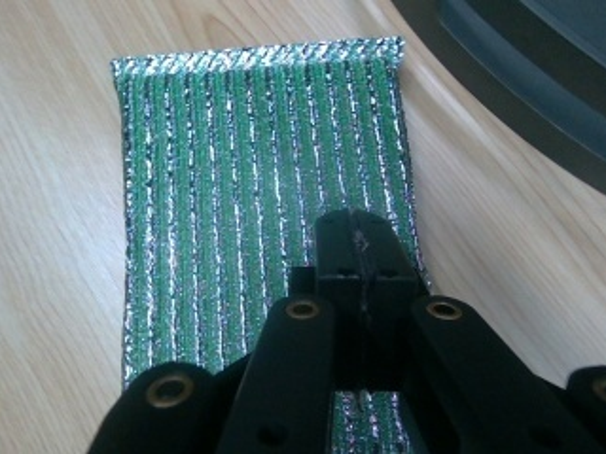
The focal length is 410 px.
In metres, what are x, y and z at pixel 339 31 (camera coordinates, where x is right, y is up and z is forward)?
(0.013, 0.070, 0.146)

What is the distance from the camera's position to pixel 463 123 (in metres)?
0.14

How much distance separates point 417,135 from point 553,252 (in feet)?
0.18

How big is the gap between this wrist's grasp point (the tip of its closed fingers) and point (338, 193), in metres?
0.02

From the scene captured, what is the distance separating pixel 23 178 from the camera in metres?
0.14

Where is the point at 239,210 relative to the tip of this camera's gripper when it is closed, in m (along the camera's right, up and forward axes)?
(-0.027, 0.011, 0.000)

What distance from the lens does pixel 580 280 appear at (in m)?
0.12

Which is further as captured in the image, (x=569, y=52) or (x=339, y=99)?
(x=339, y=99)

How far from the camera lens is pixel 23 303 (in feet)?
0.41

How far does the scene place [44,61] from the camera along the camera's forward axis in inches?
5.73

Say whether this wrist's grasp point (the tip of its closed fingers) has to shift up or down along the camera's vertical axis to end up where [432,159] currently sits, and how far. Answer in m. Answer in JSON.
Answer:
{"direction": "up", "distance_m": 0.028}

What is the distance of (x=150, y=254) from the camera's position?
12.7 centimetres

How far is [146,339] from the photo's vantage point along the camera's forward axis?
10.6cm

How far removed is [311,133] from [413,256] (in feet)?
0.16

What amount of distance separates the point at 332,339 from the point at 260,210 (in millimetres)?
54

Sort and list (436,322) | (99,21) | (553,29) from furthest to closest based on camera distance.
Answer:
(99,21)
(553,29)
(436,322)

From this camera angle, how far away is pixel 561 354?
4.67 inches

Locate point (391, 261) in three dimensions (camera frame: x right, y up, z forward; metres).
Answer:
(0.018, -0.007, 0.083)

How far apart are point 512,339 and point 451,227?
37 millimetres

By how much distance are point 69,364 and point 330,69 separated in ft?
0.39

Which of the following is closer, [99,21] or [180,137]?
[180,137]

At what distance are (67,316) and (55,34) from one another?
10.1cm

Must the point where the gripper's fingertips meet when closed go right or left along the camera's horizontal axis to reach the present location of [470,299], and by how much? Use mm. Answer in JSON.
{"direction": "right", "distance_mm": 40}

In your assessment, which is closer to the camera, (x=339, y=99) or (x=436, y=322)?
(x=436, y=322)

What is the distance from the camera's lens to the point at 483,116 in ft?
0.45

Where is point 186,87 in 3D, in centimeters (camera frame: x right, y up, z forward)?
(-3.5, 4.2, 12.4)

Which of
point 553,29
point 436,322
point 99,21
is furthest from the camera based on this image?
point 99,21
